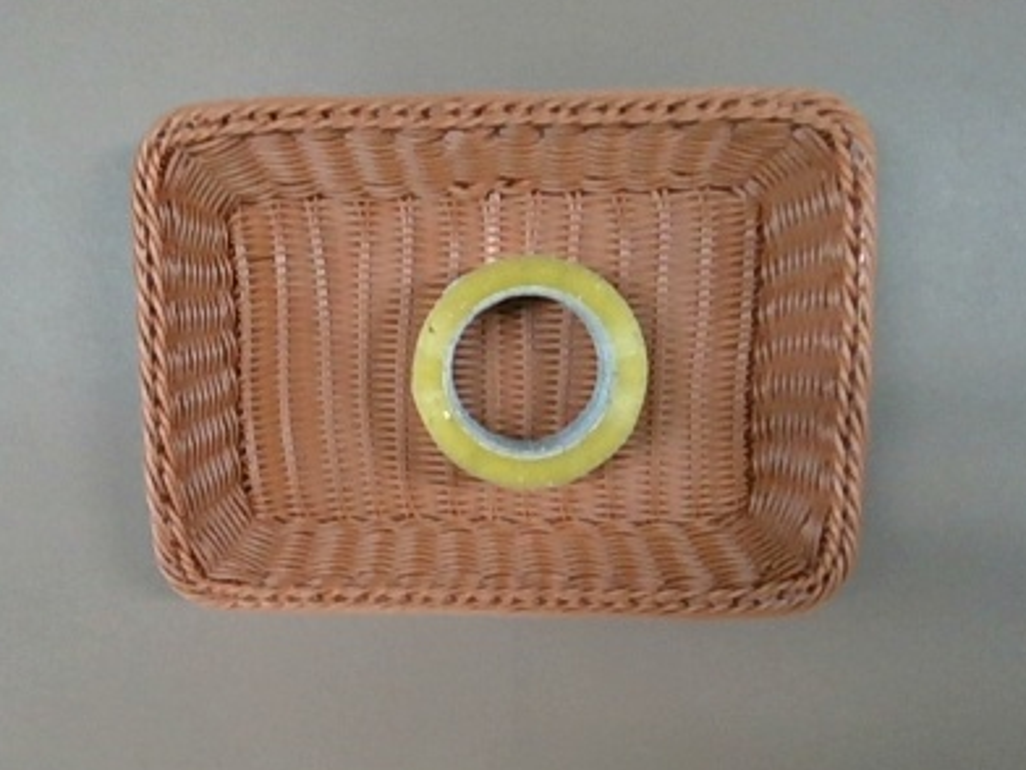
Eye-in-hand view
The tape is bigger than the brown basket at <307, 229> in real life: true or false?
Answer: false
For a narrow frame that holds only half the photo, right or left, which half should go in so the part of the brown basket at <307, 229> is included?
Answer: left
